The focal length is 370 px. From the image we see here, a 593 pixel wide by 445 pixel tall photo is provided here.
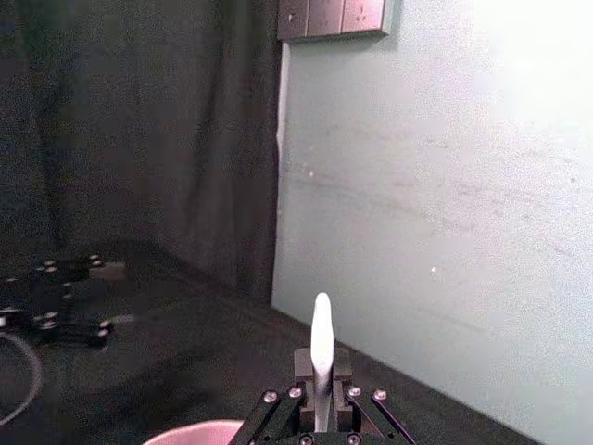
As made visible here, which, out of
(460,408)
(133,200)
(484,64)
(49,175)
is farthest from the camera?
(133,200)

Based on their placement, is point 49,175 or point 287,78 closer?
point 49,175

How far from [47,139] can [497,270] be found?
86.0cm

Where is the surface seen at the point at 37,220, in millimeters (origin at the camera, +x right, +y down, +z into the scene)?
(-506, -6, 709)

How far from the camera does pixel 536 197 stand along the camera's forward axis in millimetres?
596

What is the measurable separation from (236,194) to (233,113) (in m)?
0.19

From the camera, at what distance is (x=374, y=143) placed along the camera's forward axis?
2.500 feet

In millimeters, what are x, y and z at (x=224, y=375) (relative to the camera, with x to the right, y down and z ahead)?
(-83, 179, 425)

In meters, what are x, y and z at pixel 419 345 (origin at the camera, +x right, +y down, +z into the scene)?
(0.259, 0.256, 0.762)

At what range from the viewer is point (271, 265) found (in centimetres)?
96.2

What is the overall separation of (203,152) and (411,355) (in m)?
0.65

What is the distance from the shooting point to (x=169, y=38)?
2.460 feet

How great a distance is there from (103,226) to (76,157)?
159mm

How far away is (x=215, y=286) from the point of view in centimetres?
65.1

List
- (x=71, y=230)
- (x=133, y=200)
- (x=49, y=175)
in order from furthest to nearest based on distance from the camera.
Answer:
(x=133, y=200) → (x=71, y=230) → (x=49, y=175)

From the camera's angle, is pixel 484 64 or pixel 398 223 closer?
pixel 484 64

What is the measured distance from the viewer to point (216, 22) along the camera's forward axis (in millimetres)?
789

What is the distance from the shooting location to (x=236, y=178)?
0.90m

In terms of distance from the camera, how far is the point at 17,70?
619 millimetres

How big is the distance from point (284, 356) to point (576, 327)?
485 mm

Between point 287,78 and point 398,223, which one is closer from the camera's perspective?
point 398,223

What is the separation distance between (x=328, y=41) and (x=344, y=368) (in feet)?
2.59

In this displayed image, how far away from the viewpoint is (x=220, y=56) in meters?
0.81
